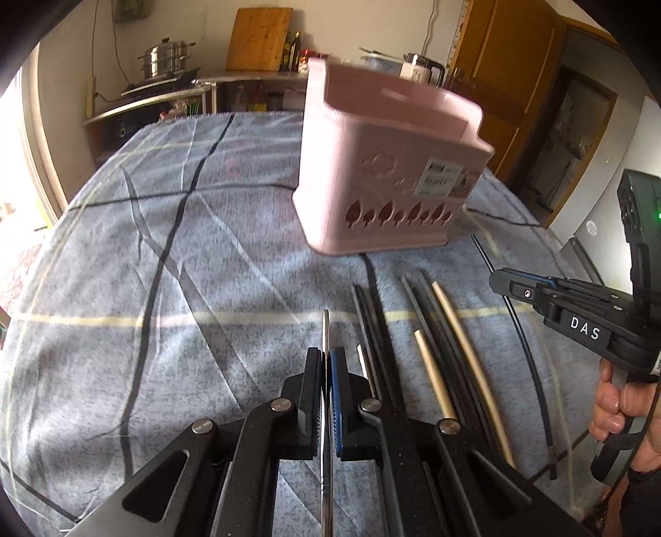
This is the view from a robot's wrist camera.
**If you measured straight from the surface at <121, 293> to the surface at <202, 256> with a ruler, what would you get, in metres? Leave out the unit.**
0.073

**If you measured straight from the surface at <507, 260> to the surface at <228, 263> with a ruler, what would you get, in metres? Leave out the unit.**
0.288

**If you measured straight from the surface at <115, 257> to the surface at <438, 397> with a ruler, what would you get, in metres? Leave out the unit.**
0.272

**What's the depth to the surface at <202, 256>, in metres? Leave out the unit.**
0.176

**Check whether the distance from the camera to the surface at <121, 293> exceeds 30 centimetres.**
No

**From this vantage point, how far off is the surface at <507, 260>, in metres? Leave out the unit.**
0.239

